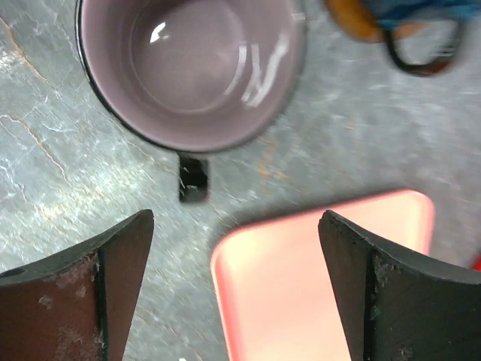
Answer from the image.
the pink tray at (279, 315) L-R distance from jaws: 1.8 inches right.
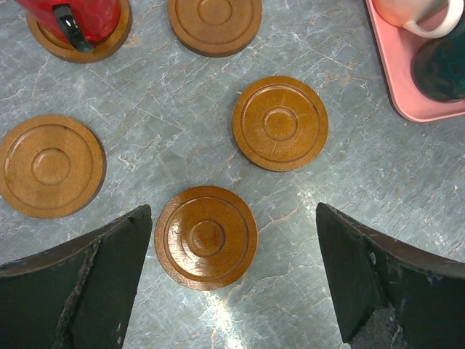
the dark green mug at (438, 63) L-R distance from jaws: 8.7 inches right.
